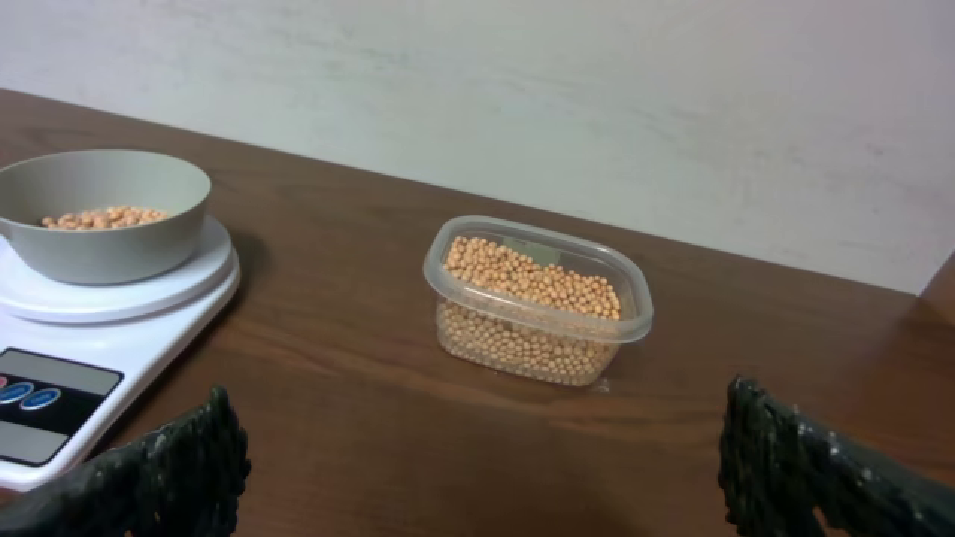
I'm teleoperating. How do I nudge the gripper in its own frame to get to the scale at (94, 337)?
22.3 cm left, 8.4 cm down, 16.5 cm forward
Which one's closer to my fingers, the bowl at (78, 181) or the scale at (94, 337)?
the scale
